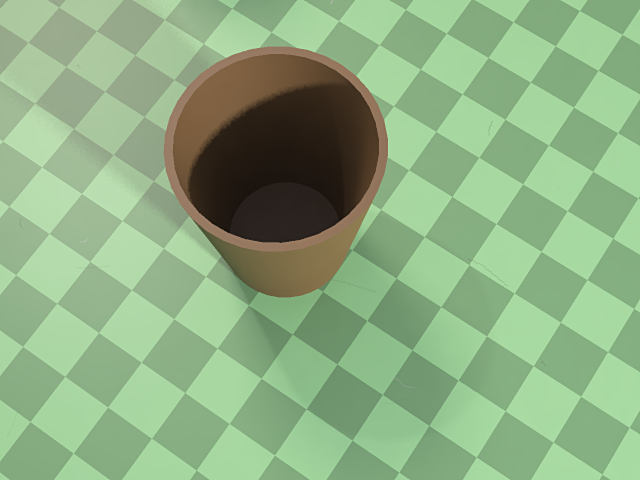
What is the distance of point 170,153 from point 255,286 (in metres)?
0.086

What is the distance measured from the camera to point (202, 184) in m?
0.383

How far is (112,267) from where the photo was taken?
1.401 feet

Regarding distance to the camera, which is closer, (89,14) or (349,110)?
(349,110)

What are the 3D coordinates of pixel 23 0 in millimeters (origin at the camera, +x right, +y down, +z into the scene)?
(-134, -108, 469)

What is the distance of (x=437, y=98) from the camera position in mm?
452

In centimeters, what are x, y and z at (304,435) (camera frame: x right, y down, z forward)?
(-0.6, 7.6, 40.4)

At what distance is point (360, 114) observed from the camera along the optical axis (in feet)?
1.175

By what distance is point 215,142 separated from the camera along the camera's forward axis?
1.256 ft

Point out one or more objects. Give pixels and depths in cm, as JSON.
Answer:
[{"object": "cup", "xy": [277, 164], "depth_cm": 42.1}]

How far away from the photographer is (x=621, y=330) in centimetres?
41.7

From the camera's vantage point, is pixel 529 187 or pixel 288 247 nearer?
pixel 288 247

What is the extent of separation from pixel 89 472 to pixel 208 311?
0.255 ft

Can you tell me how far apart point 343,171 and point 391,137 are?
0.054 metres

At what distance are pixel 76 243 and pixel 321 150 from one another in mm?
112

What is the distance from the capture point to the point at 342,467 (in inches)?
15.75

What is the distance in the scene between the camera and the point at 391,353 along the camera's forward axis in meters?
0.415

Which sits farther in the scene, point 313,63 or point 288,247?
point 313,63
